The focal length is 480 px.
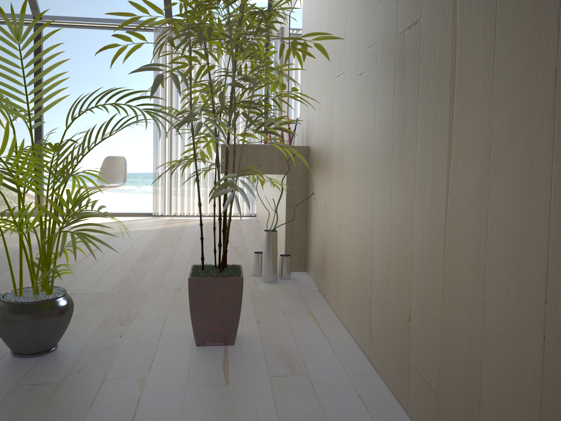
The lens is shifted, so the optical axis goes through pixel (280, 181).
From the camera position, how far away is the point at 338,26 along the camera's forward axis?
7.36 ft

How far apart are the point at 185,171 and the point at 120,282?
2753 mm

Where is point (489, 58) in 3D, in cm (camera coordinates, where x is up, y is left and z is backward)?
(25, -42, -97)

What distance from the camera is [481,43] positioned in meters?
1.00

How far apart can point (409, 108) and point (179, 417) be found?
3.50ft

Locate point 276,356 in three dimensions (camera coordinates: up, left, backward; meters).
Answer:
(-0.62, 0.01, -1.73)

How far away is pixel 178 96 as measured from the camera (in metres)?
5.25

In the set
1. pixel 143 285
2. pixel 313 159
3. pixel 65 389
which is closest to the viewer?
pixel 65 389

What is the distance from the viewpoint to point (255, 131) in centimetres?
181

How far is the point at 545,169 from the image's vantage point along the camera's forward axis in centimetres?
80

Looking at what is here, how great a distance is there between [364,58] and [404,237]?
2.45ft

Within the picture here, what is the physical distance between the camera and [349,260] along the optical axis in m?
2.00

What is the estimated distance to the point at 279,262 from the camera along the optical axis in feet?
9.20

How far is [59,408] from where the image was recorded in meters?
1.35

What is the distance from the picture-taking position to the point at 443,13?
118 centimetres

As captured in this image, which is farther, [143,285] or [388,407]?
[143,285]

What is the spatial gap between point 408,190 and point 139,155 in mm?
14758

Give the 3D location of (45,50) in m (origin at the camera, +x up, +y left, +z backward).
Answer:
(0.43, 0.76, -1.58)

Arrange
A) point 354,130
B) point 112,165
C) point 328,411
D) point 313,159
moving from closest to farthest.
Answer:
point 328,411, point 354,130, point 313,159, point 112,165

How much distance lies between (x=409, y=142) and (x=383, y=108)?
259 millimetres

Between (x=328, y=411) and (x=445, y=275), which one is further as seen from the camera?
(x=328, y=411)

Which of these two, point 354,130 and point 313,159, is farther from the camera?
point 313,159

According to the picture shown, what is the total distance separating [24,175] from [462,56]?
1408 mm
